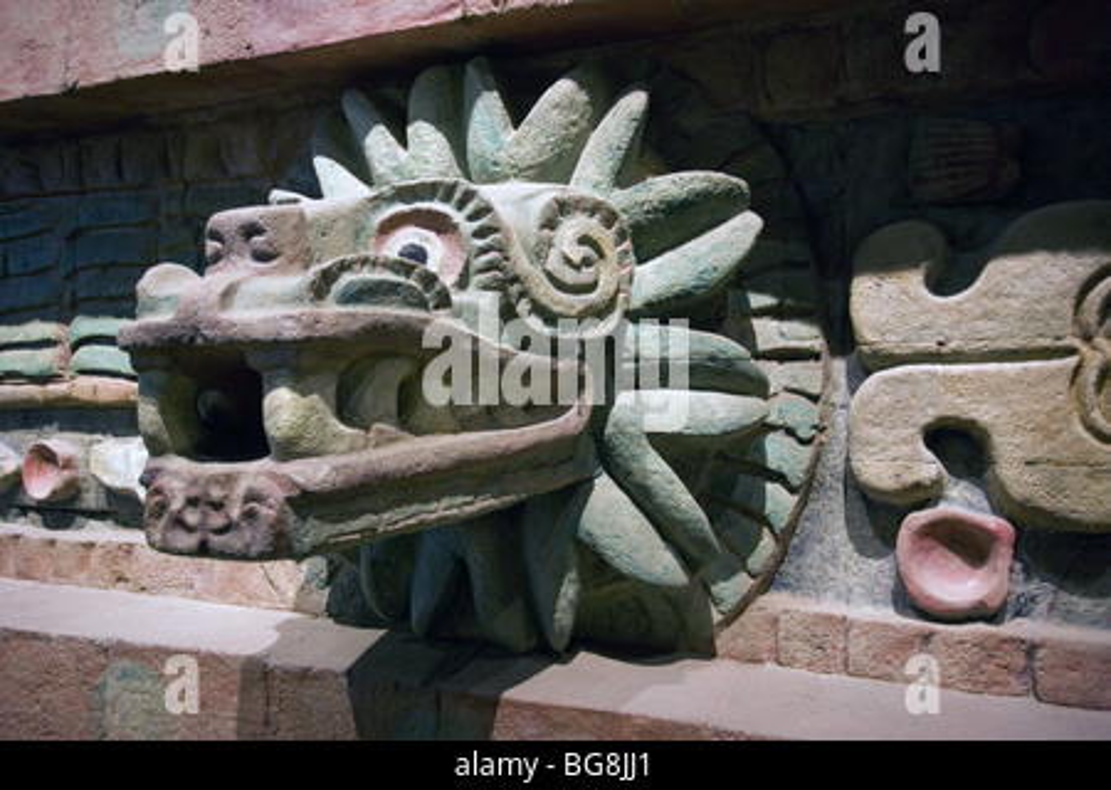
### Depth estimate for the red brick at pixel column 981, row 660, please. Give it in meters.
Its depth is about 2.022 meters.

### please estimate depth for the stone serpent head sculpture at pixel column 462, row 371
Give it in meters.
The stone serpent head sculpture at pixel column 462, row 371 sits about 1.768 meters away.

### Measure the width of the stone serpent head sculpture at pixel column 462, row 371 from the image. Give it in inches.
It measures about 45.8 inches.

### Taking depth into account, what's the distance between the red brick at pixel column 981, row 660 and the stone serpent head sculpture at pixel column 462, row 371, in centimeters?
116.0 centimeters or so.

